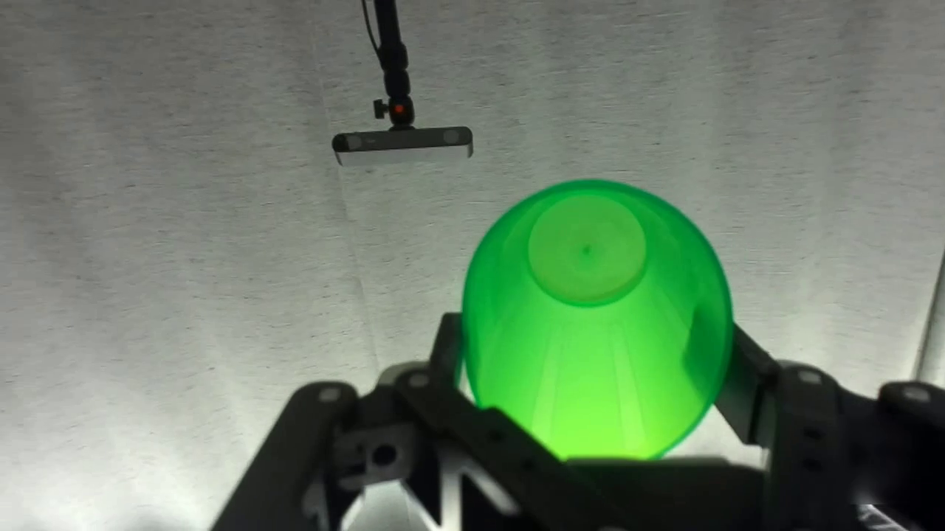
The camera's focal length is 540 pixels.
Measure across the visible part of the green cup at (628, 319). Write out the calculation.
Physical span: about 7.1 cm
Edges: (461, 318), (733, 321)
Apparent span = sqrt((733 - 461)^2 + (321 - 318)^2) = 272 px
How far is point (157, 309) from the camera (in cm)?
99.6
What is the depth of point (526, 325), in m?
0.165
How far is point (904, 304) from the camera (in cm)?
109.7
